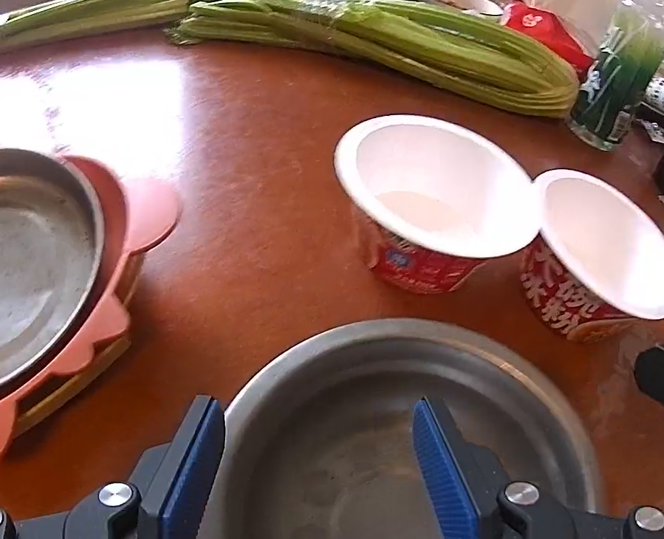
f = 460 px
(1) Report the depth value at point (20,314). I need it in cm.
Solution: 17.0 cm
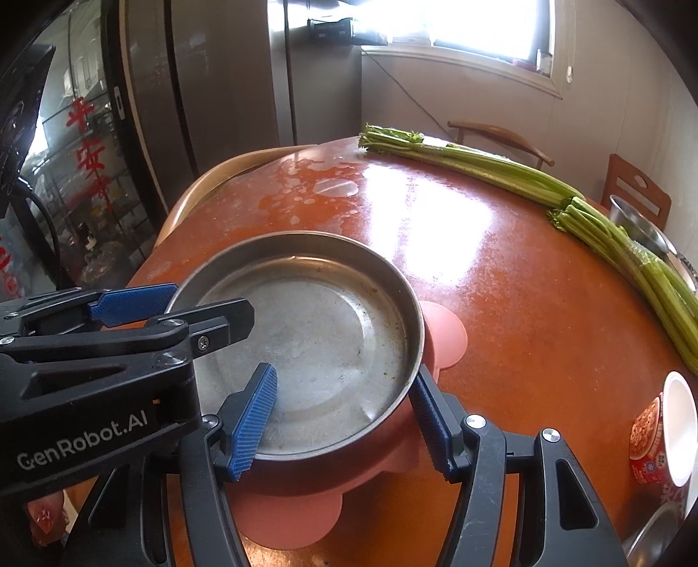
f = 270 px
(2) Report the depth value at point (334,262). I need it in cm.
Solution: 16.8 cm
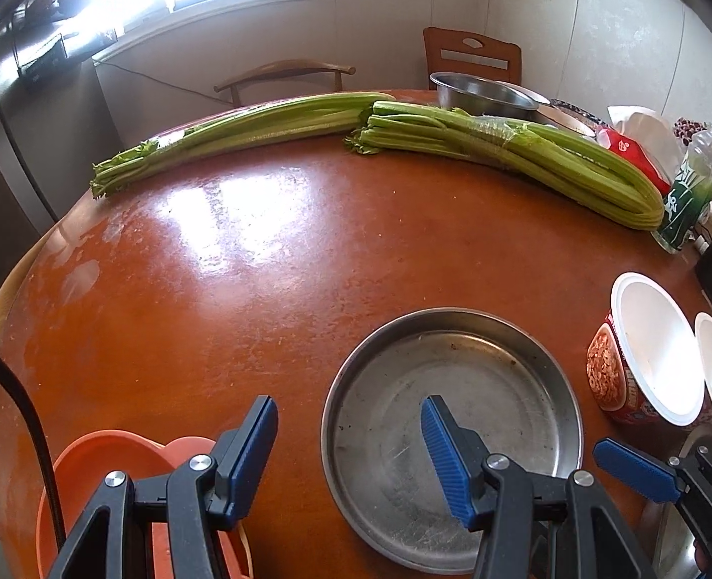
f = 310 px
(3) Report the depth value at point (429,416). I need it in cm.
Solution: 10.6 cm
